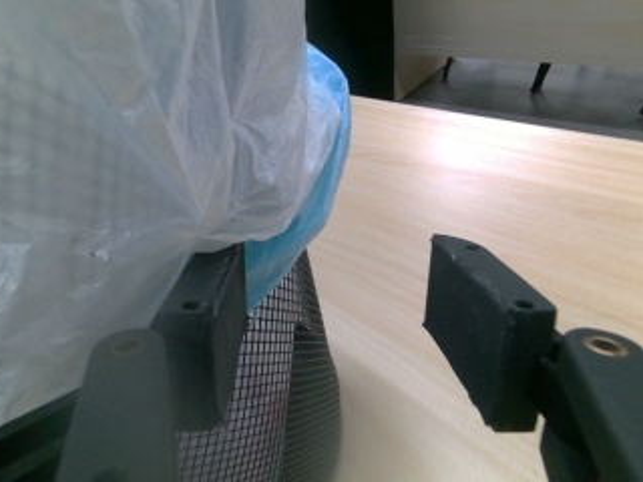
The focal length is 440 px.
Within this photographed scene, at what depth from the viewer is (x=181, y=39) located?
0.257ft

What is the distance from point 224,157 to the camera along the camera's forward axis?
91 millimetres

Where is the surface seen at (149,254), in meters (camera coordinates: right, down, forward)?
(-0.035, 0.003, 0.086)

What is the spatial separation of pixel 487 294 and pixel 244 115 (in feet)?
0.199

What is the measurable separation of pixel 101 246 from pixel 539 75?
6.744ft

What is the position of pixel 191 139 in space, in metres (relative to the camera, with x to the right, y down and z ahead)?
(-0.026, -0.020, 0.085)

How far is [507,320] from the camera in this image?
72 millimetres

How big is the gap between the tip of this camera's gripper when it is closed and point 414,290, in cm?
21.0

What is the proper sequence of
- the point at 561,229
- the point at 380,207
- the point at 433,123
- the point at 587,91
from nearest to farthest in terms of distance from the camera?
the point at 561,229 → the point at 380,207 → the point at 433,123 → the point at 587,91

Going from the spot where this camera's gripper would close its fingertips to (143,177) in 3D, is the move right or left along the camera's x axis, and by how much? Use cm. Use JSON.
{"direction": "left", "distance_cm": 3.7}

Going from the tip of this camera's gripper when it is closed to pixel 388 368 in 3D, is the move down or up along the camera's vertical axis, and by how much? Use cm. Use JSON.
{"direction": "down", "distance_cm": 7.2}

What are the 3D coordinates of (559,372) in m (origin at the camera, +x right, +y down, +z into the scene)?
(0.036, 0.020, 0.069)

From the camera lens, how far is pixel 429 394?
0.826 ft

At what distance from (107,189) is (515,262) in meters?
0.291

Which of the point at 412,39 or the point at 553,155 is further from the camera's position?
the point at 412,39

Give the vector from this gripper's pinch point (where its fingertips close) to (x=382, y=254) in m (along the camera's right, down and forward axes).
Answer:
(0.045, 0.004, 0.233)

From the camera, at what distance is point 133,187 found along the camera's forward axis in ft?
0.266

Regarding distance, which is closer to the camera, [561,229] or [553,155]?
[561,229]

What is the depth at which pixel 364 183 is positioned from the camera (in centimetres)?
42.3

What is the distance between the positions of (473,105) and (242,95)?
192.3 centimetres

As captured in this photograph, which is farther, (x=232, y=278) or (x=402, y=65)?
(x=402, y=65)

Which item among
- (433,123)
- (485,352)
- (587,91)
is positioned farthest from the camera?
(587,91)

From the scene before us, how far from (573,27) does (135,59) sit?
164.4cm

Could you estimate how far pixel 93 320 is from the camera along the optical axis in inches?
3.28

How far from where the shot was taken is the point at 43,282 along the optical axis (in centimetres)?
7.9

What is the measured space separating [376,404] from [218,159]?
205 millimetres

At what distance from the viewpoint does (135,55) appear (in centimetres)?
7.3
